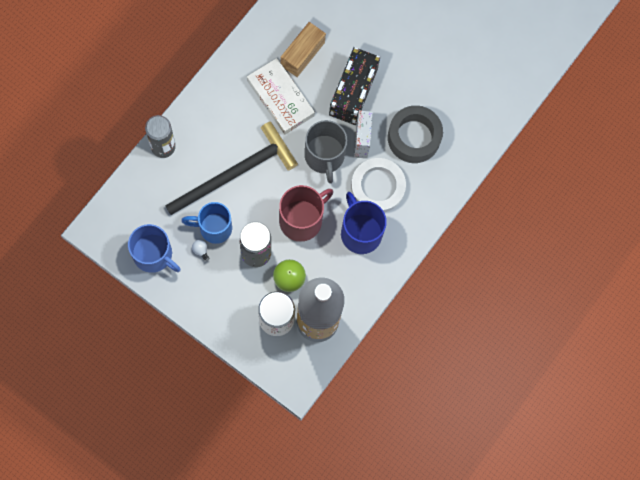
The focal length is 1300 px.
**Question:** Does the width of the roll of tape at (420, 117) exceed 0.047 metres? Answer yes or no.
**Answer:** Yes.

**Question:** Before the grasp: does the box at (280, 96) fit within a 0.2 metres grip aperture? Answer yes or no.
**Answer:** Yes.

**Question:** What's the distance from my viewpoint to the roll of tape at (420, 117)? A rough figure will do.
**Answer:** 2.8 metres.

